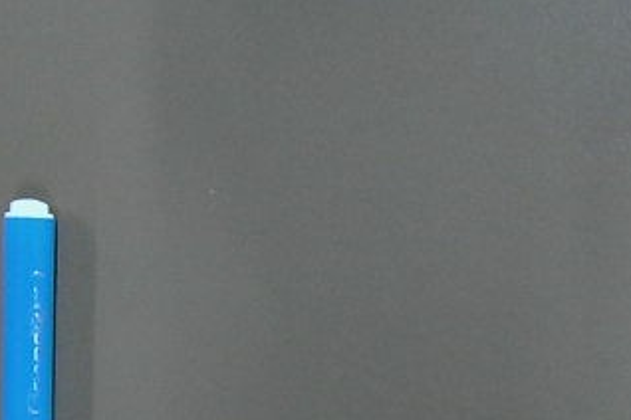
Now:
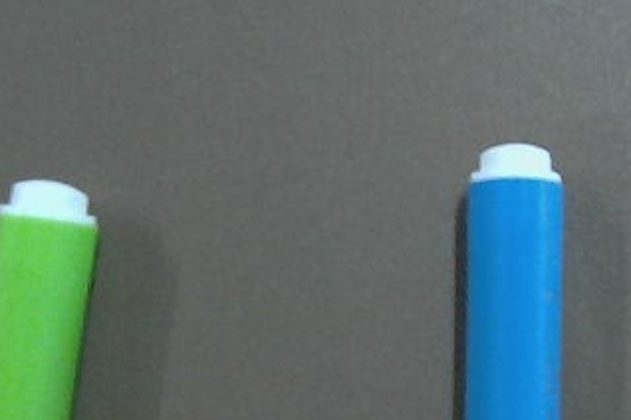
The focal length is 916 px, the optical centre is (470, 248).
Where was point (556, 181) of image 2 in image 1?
[42, 224]
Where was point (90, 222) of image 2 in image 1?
out of view
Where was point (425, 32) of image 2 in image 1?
out of view
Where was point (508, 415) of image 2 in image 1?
[14, 339]
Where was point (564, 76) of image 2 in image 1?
[66, 168]
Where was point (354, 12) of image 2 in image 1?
out of view
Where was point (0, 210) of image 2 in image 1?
out of view
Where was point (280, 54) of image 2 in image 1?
out of view
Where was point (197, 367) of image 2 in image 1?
out of view
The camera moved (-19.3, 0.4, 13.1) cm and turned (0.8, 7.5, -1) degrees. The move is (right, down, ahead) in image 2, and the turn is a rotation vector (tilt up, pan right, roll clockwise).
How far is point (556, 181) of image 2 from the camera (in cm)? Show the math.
Match in image 1: (42, 224)
Lens distortion: small
With the camera's turn undone = (42, 224) rotated by (-0.8, -7.5, 1) degrees = (-114, 226)
Shift in x = -114 - 556 = -670 px
Pixels from centre = -114 - 470 = -584 px
Depth = (focal length * move right - pixels from centre * move ahead) / shift = (916 * (-19.3) - (-584) * 13.1) / (-670) = (-17678.8 - (-7650.4)) / (-670) = -10028.4 / (-670) = 15.0 cm
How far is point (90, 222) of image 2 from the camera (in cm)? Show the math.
Match in image 1: out of view, so can't triangulate
Estimated depth: about 14.9 cm
